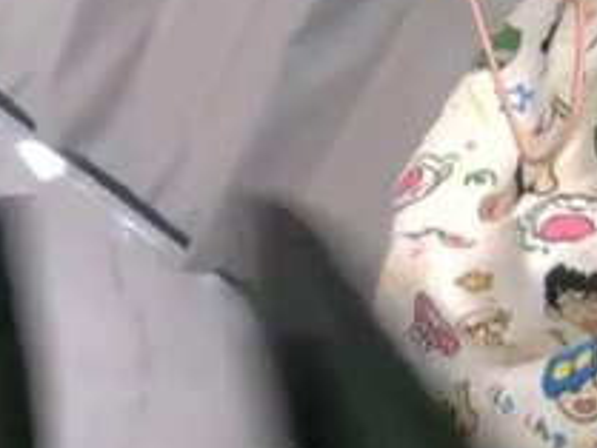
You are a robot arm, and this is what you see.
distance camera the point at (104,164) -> about 1.85 metres
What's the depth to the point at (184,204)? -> about 1.81 metres
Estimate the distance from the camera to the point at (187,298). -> about 1.72 metres
